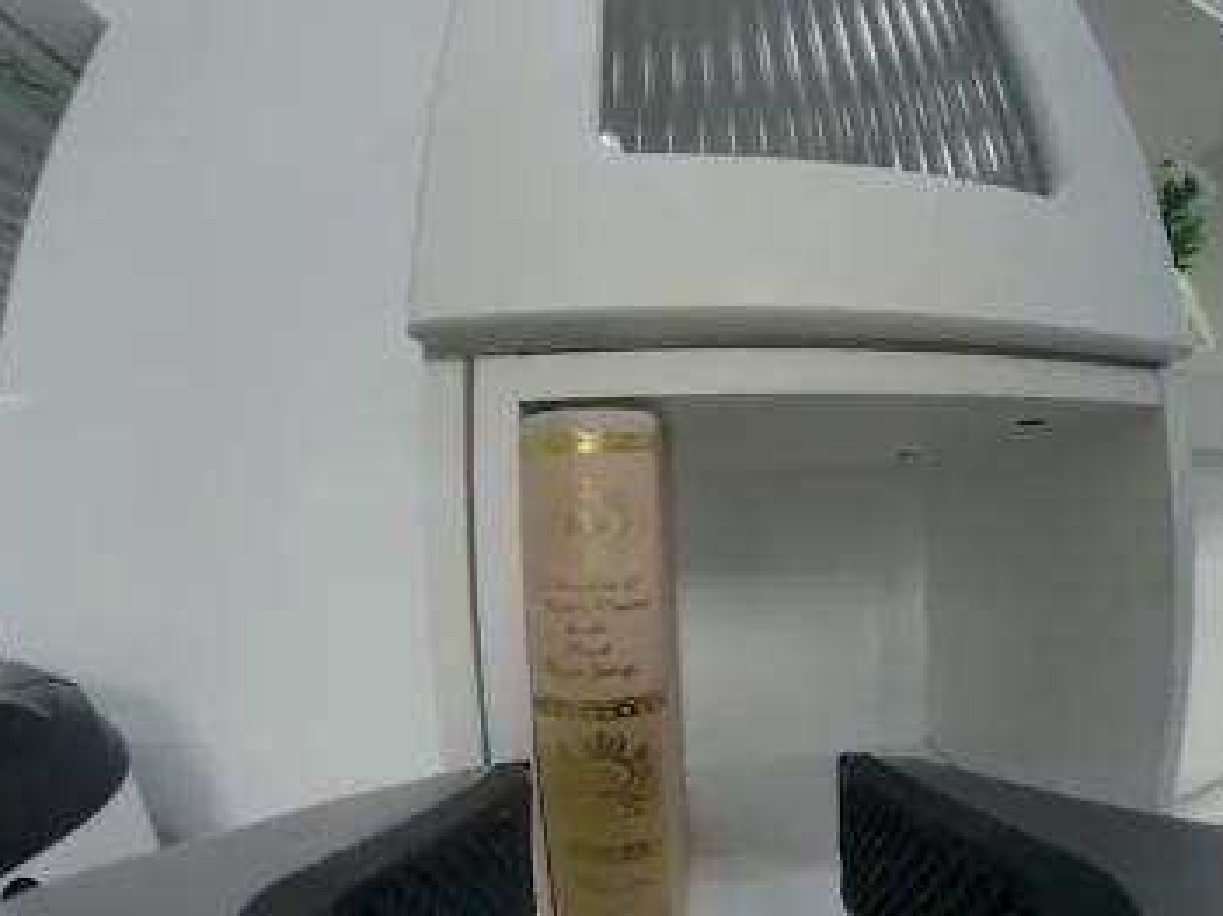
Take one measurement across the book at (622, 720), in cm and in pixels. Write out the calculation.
True size ≈ 4.6 cm
Edges: (530, 726), (676, 717)
Size in the image = √((676 - 530)² + (726 - 717)²) = 146 px
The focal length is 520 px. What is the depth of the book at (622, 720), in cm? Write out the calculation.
Distance from the camera = focal length × true size / size in the image = 520 × 4.6 / 146 = 16.4 cm
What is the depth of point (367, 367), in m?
0.468
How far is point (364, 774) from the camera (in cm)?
45.7
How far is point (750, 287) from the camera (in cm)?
15.3
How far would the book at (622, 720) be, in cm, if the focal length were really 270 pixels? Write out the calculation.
Distance from the camera = focal length × true size / size in the image = 270 × 4.6 / 146 = 8.5 cm
